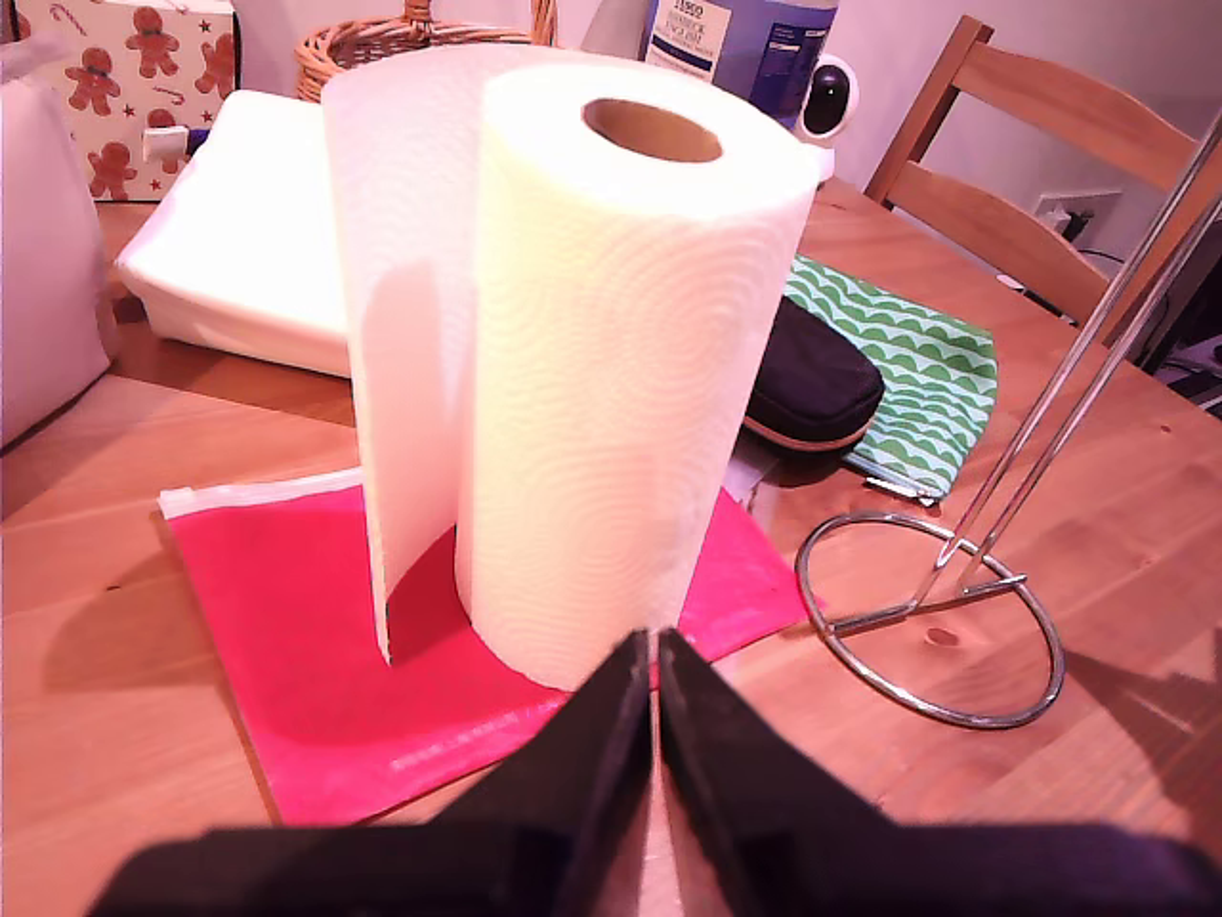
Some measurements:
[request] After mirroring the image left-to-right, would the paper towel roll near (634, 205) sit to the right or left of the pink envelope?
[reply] left
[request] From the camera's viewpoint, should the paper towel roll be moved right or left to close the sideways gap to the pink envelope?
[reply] left
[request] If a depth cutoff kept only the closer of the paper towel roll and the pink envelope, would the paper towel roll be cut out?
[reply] no
